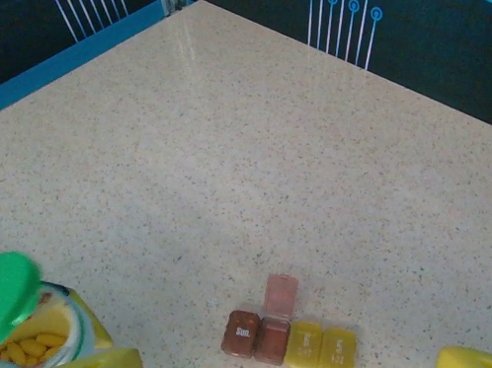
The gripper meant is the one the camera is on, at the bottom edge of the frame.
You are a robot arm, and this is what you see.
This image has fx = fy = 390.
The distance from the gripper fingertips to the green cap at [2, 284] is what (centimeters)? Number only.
10.0

